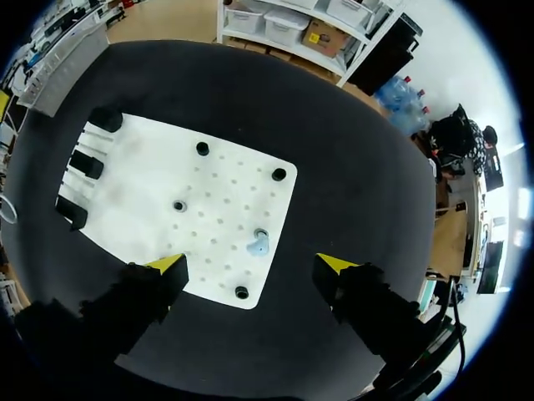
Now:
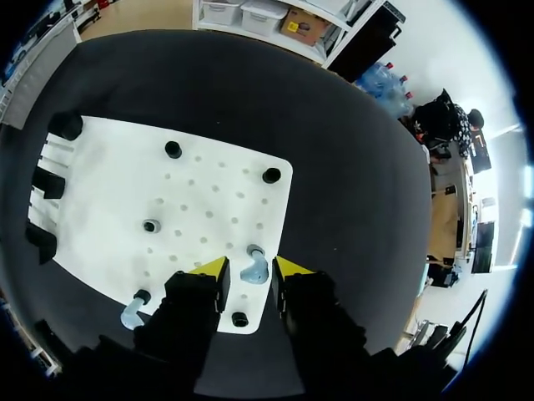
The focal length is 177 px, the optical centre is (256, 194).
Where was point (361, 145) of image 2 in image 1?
[363, 155]
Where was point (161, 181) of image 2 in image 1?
[190, 172]
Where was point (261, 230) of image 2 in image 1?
[268, 217]
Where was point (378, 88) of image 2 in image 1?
[396, 101]
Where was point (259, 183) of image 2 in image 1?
[268, 180]
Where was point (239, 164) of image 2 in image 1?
[254, 164]
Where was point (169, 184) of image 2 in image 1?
[197, 175]
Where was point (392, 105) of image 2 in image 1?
[409, 119]
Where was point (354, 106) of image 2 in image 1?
[359, 120]
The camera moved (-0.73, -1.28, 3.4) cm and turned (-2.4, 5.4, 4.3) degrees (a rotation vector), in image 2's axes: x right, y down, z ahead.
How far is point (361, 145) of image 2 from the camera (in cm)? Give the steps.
Same point in image 1: (363, 155)
Lens distortion: too large to triangulate
Depth ≈ 19.0 cm
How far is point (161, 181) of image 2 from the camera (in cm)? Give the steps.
Same point in image 1: (190, 172)
Lens distortion: too large to triangulate
Depth ≈ 12.2 cm
